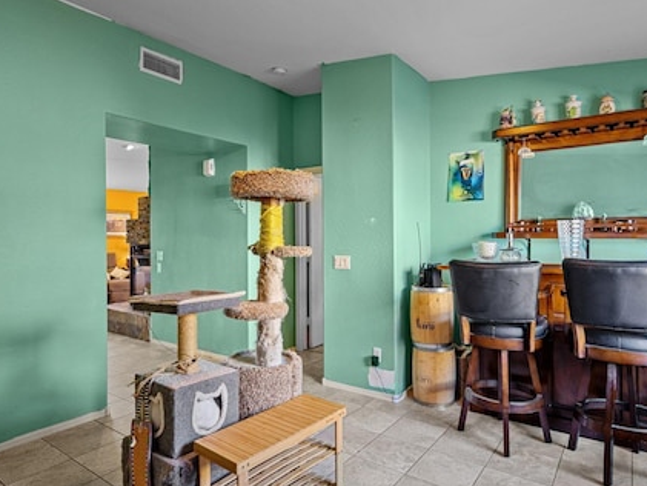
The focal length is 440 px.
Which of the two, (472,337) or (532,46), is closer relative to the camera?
(472,337)

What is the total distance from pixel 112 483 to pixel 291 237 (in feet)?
9.89

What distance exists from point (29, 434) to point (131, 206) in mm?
9571

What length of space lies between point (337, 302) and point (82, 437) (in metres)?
2.03

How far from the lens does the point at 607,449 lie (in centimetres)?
224

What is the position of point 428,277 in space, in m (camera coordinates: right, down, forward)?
(0.82, 0.27, 3.41)

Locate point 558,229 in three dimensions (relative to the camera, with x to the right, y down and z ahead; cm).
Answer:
(180, -10, 335)

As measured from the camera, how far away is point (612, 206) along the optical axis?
11.2ft

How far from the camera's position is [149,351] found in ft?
15.7

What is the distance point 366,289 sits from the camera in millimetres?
3550

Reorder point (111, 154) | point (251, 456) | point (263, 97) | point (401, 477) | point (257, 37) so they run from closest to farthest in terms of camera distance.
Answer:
point (251, 456), point (401, 477), point (257, 37), point (263, 97), point (111, 154)

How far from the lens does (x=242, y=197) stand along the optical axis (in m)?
2.33

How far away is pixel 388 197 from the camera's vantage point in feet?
11.3

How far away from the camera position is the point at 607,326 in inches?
87.3

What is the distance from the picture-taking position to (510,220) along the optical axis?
3.72 metres

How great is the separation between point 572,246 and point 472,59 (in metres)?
1.66

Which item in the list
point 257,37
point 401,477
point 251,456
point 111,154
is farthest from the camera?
point 111,154

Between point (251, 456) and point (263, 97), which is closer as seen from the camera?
point (251, 456)

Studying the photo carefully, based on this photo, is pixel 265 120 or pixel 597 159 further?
pixel 265 120

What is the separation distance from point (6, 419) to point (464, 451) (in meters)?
2.72

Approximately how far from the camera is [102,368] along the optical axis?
3.04 meters

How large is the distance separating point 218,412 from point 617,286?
2.00m

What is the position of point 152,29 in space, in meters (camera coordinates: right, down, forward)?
(-1.23, -1.53, 3.19)
